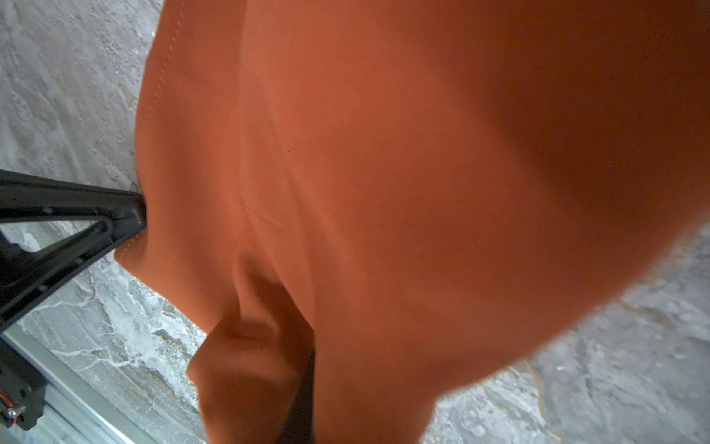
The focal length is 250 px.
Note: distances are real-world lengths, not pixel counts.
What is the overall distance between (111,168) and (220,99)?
0.299ft

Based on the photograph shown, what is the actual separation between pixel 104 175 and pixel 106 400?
17.7 centimetres

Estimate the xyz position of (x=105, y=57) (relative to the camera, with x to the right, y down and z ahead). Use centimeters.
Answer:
(-12.2, -7.7, 12.7)

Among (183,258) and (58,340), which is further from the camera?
(58,340)

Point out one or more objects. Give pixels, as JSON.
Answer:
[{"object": "orange cloth", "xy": [384, 154]}]

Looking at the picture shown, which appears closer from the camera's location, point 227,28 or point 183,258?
point 227,28

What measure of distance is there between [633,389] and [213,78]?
0.678 feet

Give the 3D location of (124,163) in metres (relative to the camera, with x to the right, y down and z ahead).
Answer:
(-0.122, -0.029, 0.138)

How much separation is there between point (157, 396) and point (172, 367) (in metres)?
0.034

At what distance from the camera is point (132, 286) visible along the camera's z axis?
0.527 feet

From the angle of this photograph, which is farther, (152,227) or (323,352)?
(152,227)

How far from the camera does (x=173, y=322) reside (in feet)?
0.518

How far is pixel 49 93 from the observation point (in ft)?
0.470

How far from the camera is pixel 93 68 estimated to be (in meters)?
0.131

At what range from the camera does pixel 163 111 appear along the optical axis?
111 millimetres

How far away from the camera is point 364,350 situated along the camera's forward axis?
0.295 ft

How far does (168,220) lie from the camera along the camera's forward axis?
0.122m

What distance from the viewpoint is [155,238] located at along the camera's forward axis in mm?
129
